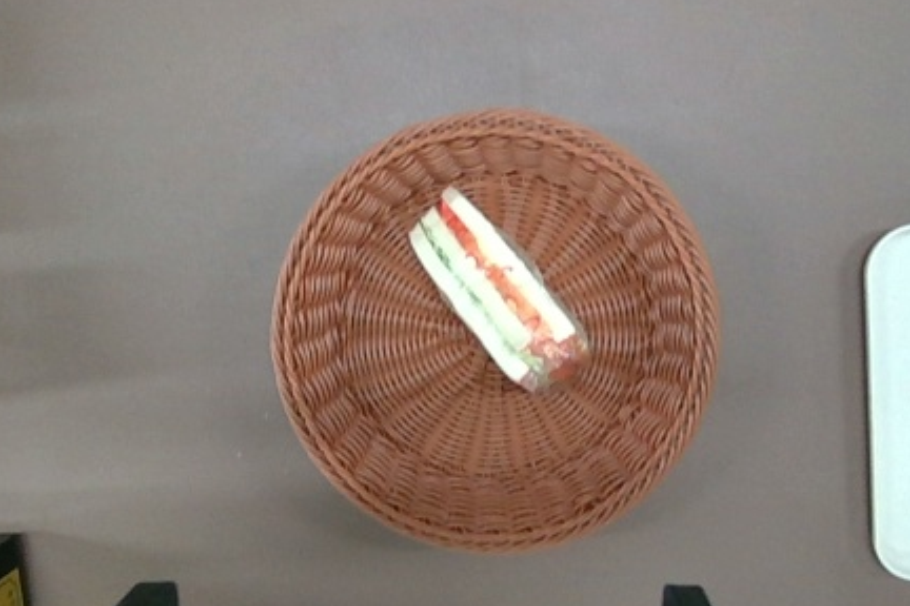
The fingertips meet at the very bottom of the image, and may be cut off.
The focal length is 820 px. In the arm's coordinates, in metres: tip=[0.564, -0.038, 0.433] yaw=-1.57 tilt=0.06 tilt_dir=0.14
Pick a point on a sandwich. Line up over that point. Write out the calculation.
Sandwich: at (500, 287)
Where the gripper would land: (472, 345)
Offset right in the picture ≈ 0.018 m
Offset up in the picture ≈ 0.045 m
Picture right, in the arm's axes = (cos(yaw), sin(yaw)) = (cos(-1.57), sin(-1.57)) = (0.001, -1.000)
Picture up, in the arm's axes = (-sin(yaw), cos(yaw)) = (1.000, 0.001)
Move = offset right × picture right + offset up × picture up = 0.018 × (0.001, -1.000) + 0.045 × (1.000, 0.001) = (0.045, -0.018) m
Goal = tip + move = (0.564, -0.038) + (0.045, -0.018) = (0.609, -0.056) m
Length of the move = √(0.045² + (-0.018)²) = 0.048 m
Lined up before moving (within 0.02 m)? 0.048 ≥ 0.02, so no
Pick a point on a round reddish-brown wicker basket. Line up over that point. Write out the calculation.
Round reddish-brown wicker basket: at (314, 348)
Where the gripper would land: (472, 345)
Offset right in the picture ≈ -0.108 m
Offset up in the picture ≈ 0.001 m
Picture right, in the arm's axes = (cos(yaw), sin(yaw)) = (cos(-1.57), sin(-1.57)) = (0.001, -1.000)
Picture up, in the arm's axes = (-sin(yaw), cos(yaw)) = (1.000, 0.001)
Move = offset right × picture right + offset up × picture up = -0.108 × (0.001, -1.000) + 0.001 × (1.000, 0.001) = (0.001, 0.108) m
Goal = tip + move = (0.564, -0.038) + (0.001, 0.108) = (0.565, 0.070) m
Length of the move = √(0.001² + 0.108²) = 0.108 m
Lined up before moving (within 0.02 m)? 0.108 ≥ 0.02, so no
